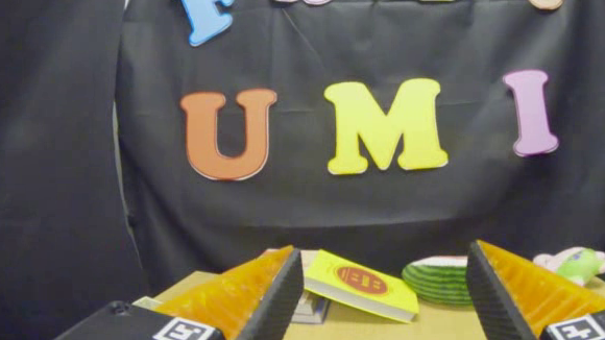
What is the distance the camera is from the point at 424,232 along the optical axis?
933 millimetres

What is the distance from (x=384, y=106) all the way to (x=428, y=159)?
0.216 m

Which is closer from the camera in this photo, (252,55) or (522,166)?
(522,166)

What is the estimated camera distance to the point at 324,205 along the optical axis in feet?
3.299

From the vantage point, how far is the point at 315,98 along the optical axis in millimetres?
996

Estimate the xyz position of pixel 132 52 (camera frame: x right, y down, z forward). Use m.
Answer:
(-0.661, -0.454, 1.098)

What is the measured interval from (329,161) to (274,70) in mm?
363

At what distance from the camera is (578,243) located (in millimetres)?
814

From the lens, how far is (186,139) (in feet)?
3.675

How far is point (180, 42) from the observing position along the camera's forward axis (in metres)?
1.108

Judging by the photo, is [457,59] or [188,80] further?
[188,80]

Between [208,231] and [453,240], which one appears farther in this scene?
[208,231]

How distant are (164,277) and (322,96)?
3.142 ft

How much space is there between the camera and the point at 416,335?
0.605m

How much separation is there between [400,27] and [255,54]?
1.538 ft

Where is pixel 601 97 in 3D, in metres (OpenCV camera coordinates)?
(0.940, -0.236, 0.760)

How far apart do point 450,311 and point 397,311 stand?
0.137 m

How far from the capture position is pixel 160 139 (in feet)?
3.648

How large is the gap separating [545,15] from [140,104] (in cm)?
143.6

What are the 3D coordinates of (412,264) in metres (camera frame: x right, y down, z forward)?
(0.257, 0.276, 0.790)

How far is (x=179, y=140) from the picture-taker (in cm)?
112.2
